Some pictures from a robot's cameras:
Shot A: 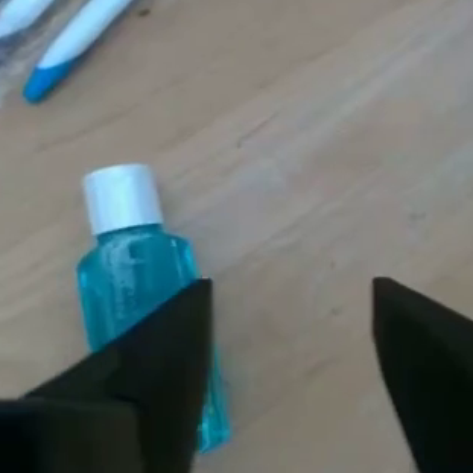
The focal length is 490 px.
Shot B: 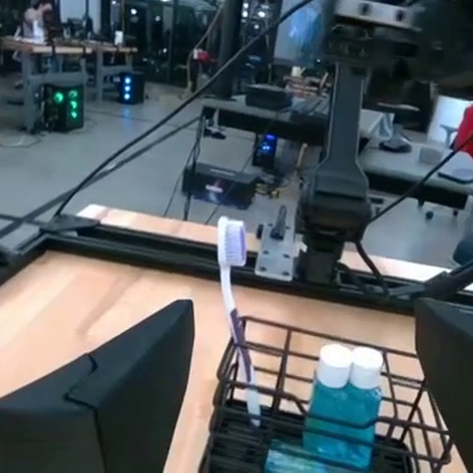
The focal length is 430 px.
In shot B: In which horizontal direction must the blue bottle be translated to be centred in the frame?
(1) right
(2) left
2
